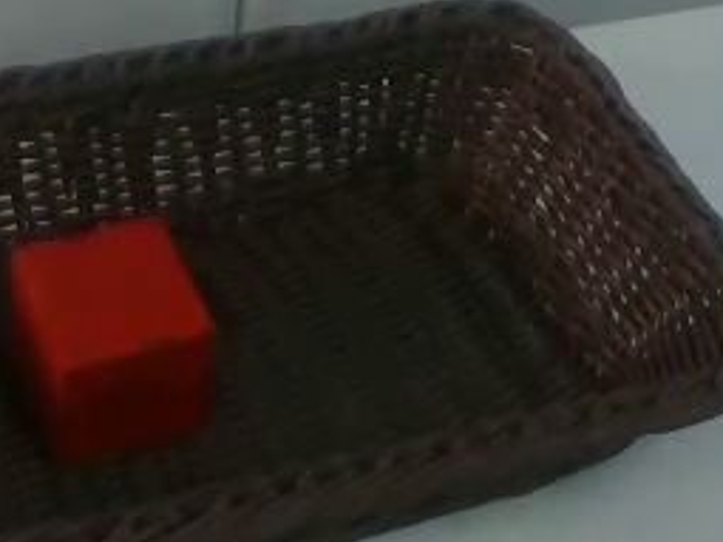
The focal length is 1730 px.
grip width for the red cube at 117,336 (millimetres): 58
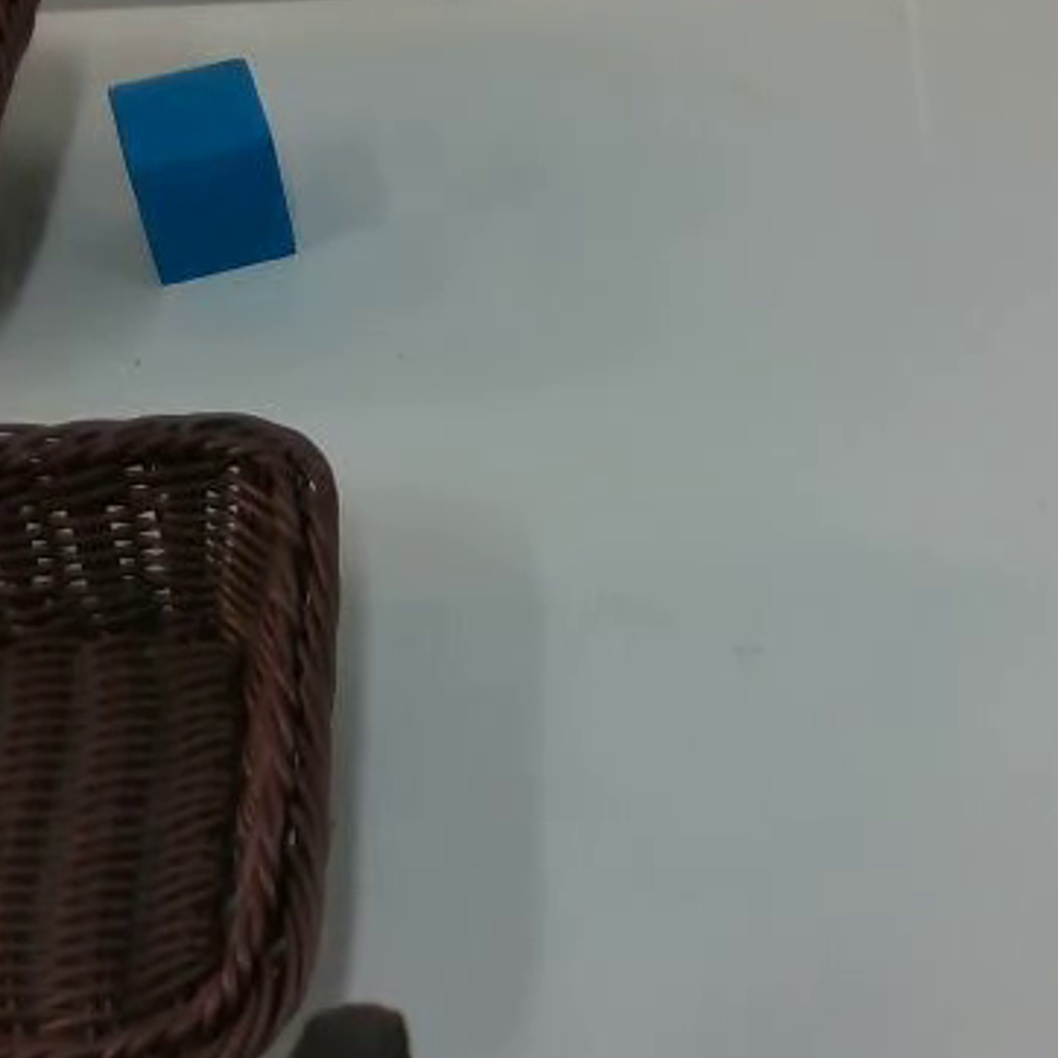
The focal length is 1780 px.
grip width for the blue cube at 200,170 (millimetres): 49
